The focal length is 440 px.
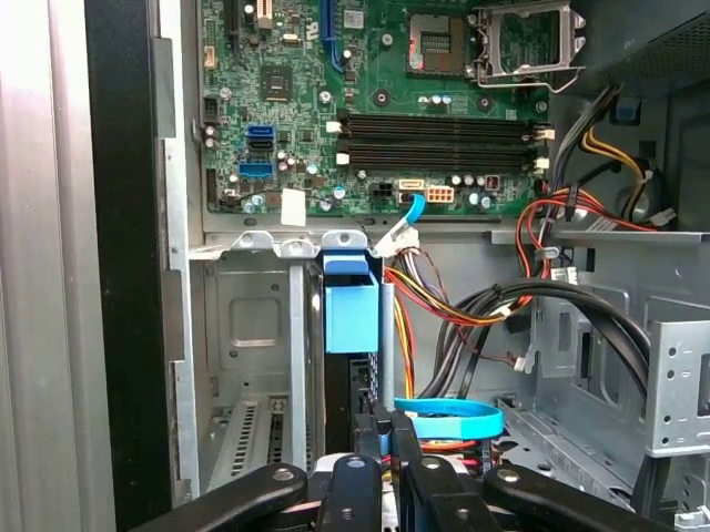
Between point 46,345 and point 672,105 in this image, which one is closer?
point 46,345

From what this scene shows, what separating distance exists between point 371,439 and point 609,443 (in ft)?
0.658

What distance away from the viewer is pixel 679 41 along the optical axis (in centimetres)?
24.0

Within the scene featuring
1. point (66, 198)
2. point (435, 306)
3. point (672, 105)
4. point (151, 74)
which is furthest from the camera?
point (672, 105)

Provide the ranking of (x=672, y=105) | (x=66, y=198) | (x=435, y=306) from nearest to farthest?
(x=435, y=306)
(x=66, y=198)
(x=672, y=105)

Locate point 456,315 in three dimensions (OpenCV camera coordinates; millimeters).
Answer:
(63, 27, 274)

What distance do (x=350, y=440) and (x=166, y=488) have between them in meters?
0.071

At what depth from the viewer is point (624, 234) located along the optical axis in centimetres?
24.5

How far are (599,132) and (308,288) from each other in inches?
11.40

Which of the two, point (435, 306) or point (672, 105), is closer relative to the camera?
point (435, 306)

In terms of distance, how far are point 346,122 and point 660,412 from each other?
0.234 metres

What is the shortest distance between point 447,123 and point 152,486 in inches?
10.83

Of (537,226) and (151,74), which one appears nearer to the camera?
(151,74)

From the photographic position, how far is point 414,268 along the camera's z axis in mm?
308

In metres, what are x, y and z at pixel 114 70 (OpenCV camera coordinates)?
(-0.075, -0.063, 0.136)

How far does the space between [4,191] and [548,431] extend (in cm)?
41.0

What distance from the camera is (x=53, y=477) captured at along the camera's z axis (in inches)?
12.53

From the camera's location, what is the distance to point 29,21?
11.23 inches

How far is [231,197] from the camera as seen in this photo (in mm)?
294

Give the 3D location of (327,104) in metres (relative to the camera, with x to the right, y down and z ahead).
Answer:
(-0.019, -0.114, 0.301)

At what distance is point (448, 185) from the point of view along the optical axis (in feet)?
1.035

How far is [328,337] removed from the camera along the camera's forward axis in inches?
6.76

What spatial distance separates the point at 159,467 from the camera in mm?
151
